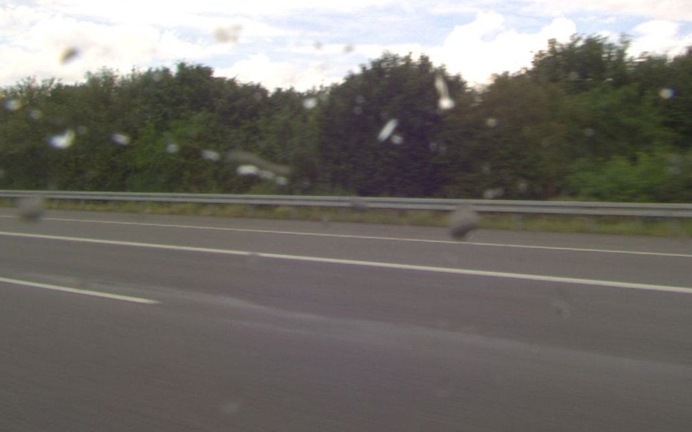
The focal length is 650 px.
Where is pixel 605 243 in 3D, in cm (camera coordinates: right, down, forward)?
(544, 57, 1344)

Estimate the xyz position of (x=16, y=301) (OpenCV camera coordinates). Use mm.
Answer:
(-3834, 948, 7971)

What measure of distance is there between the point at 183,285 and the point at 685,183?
20.9 m

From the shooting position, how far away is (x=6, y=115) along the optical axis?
49.2 metres

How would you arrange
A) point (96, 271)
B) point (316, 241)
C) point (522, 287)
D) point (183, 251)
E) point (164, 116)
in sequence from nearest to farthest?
1. point (522, 287)
2. point (96, 271)
3. point (183, 251)
4. point (316, 241)
5. point (164, 116)

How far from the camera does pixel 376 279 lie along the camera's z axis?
921 cm

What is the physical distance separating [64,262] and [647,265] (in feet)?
31.5

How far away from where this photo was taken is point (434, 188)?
1208 inches

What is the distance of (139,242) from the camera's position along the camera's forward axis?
14238mm

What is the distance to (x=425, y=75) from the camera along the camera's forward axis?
102ft

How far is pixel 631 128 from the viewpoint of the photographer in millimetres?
30560

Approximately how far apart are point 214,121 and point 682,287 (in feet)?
118

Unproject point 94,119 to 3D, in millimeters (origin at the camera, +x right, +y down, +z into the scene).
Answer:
(-16543, -6206, 43952)

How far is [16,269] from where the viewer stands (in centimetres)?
1053

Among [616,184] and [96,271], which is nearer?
[96,271]

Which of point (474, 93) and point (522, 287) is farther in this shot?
point (474, 93)

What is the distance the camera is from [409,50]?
108ft

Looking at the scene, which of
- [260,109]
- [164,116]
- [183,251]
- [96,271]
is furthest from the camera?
[164,116]

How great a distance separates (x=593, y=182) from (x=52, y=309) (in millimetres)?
22873

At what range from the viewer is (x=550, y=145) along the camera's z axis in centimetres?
2736

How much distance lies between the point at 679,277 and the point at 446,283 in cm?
337

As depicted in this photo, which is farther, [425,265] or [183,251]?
[183,251]

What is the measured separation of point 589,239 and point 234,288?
30.1ft
